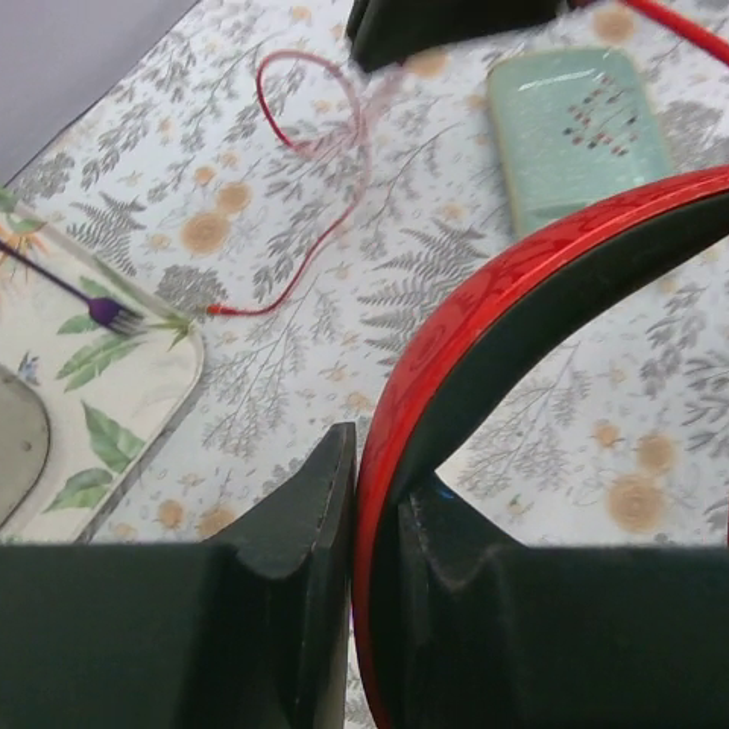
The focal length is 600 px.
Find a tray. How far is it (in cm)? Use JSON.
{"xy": [577, 129], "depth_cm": 51.9}
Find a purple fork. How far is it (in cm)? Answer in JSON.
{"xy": [108, 312], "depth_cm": 49.4}
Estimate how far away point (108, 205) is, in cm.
53.2
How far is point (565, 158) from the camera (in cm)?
51.2
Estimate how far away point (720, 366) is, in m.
0.462
